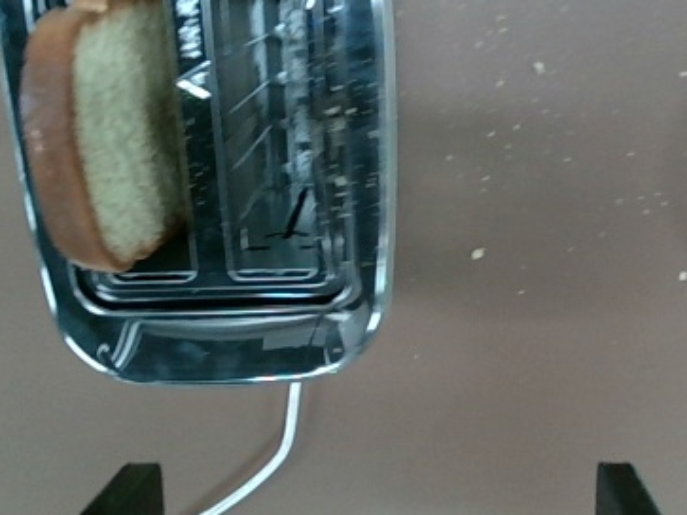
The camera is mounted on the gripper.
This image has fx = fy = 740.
<question>how much further does the gripper need to advance to be level with the slice
In centimetres, please. Round it. Say it as you would aloud.</question>
<answer>Eleven centimetres.</answer>
<question>Checking alignment with the slice: does the arm go left or right?</question>
<answer>Left.</answer>
<question>For the gripper to line up with the slice, what vertical move in the gripper's frame is needed? In centimetres, please. Round it. Say it as you would aloud.</question>
<answer>Up nine centimetres.</answer>
